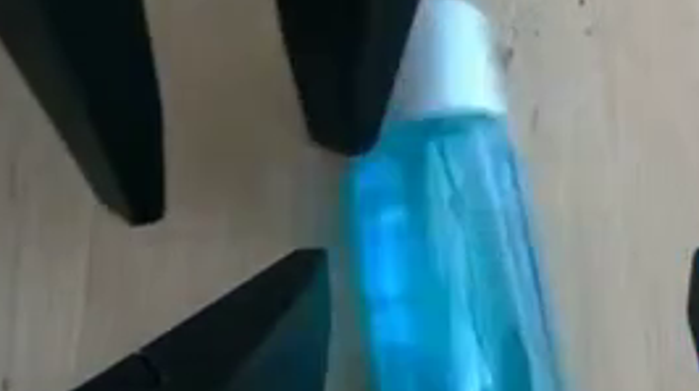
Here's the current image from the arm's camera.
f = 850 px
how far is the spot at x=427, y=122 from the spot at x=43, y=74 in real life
About 2.1 inches.

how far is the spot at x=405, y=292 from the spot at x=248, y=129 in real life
About 1.5 inches.

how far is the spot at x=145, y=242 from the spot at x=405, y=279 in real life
About 1.5 inches.

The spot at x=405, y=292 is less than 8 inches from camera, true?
Yes.

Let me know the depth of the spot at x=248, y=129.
About 5.3 inches.

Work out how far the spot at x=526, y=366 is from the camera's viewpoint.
About 4.6 inches.

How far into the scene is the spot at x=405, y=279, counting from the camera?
About 4.7 inches.

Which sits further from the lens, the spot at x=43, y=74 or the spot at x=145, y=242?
The spot at x=145, y=242.

